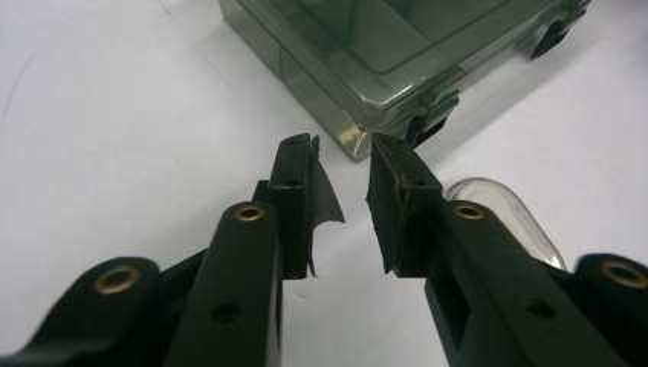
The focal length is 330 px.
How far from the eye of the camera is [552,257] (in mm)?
132

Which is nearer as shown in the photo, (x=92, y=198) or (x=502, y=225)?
(x=502, y=225)

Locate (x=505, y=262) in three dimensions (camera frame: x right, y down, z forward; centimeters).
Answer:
(3.4, 1.5, 6.2)

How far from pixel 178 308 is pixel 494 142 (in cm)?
17.5

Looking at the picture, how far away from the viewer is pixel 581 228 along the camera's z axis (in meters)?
0.165

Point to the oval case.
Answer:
(495, 207)

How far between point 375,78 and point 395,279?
85 millimetres

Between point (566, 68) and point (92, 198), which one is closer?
point (92, 198)

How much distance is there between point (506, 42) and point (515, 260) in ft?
0.459

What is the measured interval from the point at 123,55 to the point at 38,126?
0.055 meters

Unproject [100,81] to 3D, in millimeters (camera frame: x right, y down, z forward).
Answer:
(-117, -53, 172)

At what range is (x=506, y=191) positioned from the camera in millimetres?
151

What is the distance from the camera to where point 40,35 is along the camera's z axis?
0.593 ft

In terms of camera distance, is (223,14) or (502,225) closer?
(502,225)

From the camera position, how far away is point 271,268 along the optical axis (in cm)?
6.1

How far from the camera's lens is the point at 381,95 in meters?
0.129

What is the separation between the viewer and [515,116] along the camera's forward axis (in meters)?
0.191

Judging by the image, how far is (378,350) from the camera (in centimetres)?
13.2
